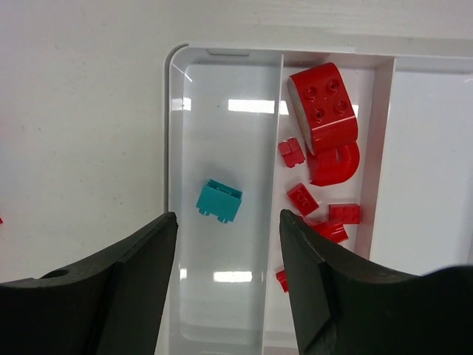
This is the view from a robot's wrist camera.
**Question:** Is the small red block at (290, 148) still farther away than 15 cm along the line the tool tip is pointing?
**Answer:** Nope

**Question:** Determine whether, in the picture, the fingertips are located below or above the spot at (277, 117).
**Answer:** Below

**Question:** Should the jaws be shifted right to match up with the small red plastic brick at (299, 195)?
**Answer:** Yep

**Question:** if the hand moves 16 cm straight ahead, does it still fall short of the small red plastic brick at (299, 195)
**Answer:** Nope

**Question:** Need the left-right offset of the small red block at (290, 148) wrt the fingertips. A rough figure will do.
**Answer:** Right by 5 cm

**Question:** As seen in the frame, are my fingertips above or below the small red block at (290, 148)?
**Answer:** Below

